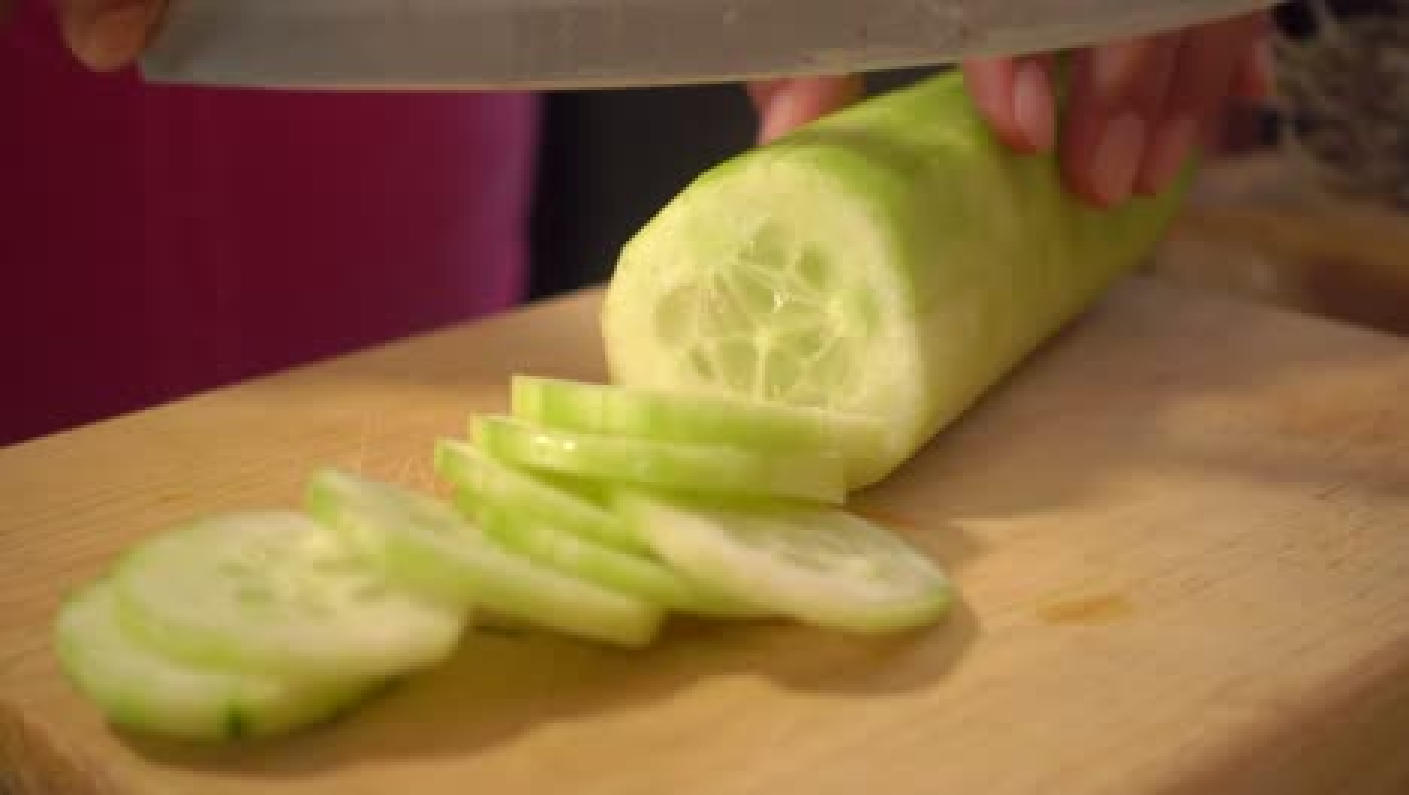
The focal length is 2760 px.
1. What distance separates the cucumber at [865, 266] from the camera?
426 millimeters
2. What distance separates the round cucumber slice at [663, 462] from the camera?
389 millimeters
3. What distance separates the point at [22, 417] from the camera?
555 millimeters
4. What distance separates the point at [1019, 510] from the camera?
429 millimeters
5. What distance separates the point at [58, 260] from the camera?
550 millimeters
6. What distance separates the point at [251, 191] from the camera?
572 millimeters
